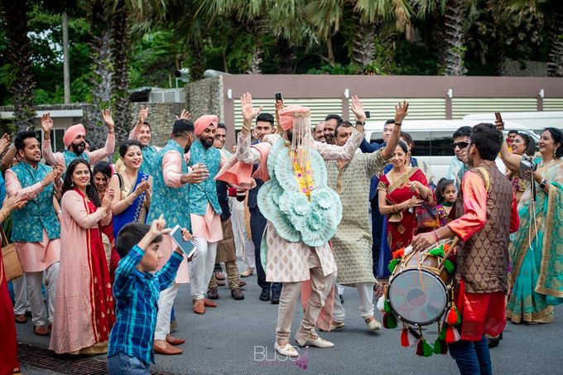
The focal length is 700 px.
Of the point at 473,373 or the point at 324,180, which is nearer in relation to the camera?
the point at 473,373

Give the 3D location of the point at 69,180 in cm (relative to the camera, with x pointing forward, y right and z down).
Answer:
(618, -186, -7)

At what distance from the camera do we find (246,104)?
5.68m

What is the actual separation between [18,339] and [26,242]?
0.96 metres

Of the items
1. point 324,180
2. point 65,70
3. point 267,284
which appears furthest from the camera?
point 65,70

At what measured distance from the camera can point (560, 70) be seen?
23391 millimetres

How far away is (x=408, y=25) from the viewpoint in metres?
22.0

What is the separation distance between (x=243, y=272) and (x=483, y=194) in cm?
586

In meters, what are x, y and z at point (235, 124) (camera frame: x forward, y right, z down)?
(19.41, -1.27, -1.73)

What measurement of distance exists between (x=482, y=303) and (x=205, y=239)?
3628 millimetres

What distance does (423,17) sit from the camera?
23.2 metres

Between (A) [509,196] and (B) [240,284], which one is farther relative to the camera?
(B) [240,284]

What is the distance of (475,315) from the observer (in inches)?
179

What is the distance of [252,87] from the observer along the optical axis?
19.3m

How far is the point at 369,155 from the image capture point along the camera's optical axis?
22.2 feet

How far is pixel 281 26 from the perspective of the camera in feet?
69.5

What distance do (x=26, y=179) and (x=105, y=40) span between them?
34.8 feet

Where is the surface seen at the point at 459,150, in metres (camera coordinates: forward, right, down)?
(7.80, 1.98, -0.41)

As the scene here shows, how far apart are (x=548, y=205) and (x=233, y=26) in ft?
52.2

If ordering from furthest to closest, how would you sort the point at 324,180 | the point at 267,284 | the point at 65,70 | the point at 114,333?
the point at 65,70
the point at 267,284
the point at 324,180
the point at 114,333

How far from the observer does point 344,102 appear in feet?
66.9

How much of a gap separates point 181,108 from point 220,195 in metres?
14.5

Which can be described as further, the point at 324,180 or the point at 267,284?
the point at 267,284
